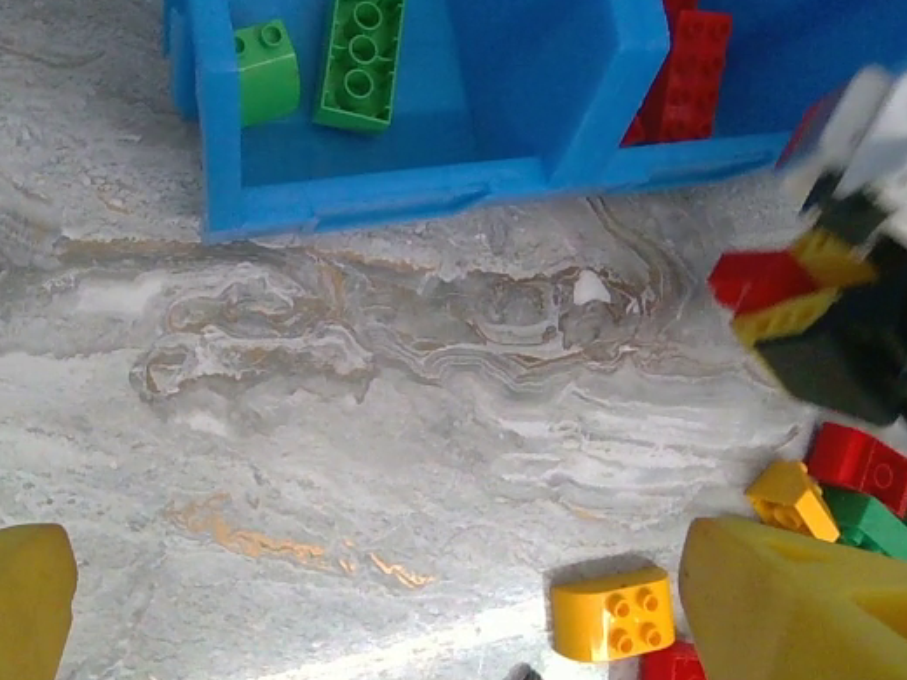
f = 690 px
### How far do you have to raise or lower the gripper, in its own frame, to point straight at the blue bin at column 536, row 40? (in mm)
It's 48 millimeters up.

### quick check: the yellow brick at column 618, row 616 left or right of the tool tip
Pretty sure it's right.

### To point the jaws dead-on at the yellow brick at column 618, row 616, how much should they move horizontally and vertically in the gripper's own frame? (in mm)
Shift 115 millimeters right and 195 millimeters down.

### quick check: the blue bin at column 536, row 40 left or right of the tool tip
Pretty sure it's right.

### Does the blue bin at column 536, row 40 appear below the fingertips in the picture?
No.

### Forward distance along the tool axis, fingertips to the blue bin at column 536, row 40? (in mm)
227 millimeters or so.

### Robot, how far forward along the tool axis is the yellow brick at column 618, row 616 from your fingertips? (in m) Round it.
About 0.15 meters, forward only.

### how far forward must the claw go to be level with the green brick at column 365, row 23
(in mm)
Roughly 267 millimeters ahead of the tips.

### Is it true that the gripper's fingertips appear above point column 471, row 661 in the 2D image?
Yes.

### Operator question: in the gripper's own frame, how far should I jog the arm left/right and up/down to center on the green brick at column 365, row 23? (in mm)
Move 4 millimeters left and 52 millimeters up.

